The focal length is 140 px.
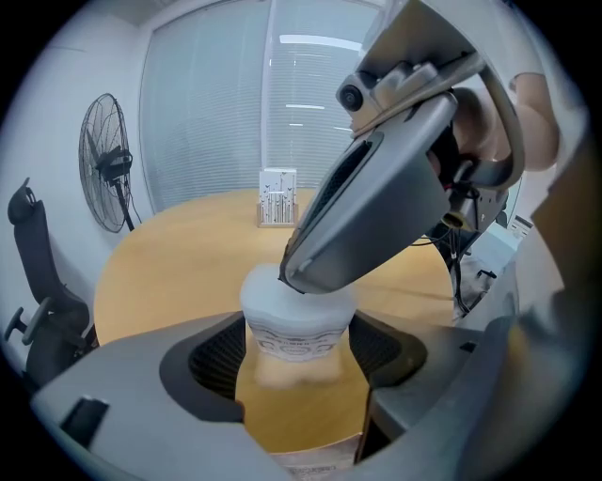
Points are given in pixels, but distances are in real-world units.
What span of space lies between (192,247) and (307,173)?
81.2 cm

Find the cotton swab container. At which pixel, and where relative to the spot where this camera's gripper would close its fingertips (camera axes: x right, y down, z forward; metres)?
(296, 323), offset (-0.010, -0.008, -0.038)

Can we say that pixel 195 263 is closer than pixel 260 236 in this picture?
Yes

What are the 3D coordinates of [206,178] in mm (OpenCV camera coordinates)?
(-675, -445, 860)

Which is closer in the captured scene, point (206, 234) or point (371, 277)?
point (371, 277)

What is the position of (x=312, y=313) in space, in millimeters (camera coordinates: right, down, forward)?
(7, 41, 76)

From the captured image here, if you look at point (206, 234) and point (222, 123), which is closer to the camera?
point (206, 234)

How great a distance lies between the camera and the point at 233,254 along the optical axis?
0.806ft

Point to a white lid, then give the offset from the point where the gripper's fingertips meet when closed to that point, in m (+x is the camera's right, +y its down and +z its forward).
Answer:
(281,293), offset (-0.020, -0.020, -0.023)

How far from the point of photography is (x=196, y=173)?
0.83m

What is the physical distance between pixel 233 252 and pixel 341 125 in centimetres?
95.8

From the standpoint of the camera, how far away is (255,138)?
749mm

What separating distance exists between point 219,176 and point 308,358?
1.09 meters

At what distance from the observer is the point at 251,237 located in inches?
11.95

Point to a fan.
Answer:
(108, 174)

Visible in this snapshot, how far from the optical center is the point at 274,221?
348 millimetres

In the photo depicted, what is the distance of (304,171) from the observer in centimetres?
86.6

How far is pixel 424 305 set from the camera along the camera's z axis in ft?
0.50

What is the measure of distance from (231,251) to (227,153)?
2.861 ft

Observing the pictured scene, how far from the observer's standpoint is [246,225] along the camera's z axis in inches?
13.85
